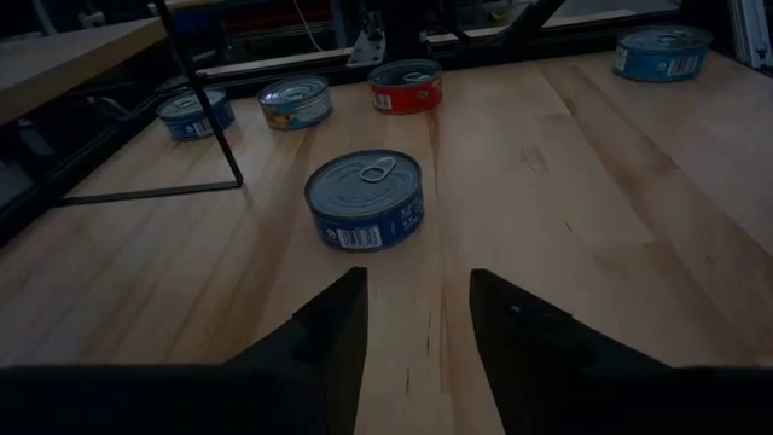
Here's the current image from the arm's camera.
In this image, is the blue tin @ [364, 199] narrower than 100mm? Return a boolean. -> true
